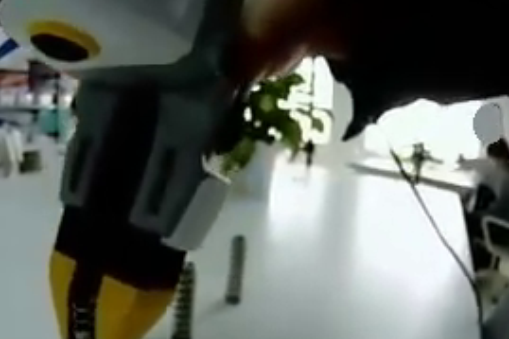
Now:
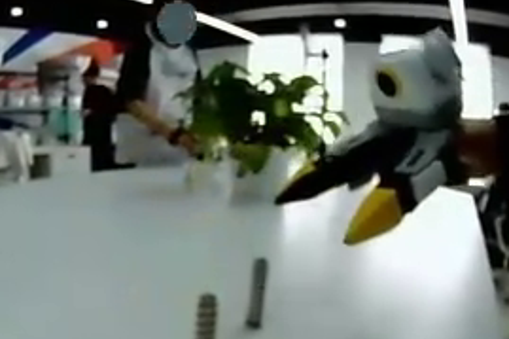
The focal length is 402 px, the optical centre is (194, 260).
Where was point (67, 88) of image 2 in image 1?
[57, 85]
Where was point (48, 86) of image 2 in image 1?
[39, 84]
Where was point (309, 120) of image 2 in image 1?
[294, 116]
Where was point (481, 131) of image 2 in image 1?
moved
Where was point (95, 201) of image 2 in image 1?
hidden
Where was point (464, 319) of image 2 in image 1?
[441, 301]
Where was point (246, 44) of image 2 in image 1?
hidden
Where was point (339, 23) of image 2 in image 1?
hidden
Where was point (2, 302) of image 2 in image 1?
out of view
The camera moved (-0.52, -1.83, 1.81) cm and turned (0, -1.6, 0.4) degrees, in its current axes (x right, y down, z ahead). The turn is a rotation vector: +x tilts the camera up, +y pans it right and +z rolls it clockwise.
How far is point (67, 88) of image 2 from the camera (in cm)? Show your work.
Match in image 1: (57, 85)
Lens distortion: too large to triangulate
Depth by eye ≈ 387.1 cm
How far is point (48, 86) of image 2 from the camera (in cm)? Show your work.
Match in image 1: (39, 84)
Lens distortion: too large to triangulate
Depth by eye ≈ 382.6 cm
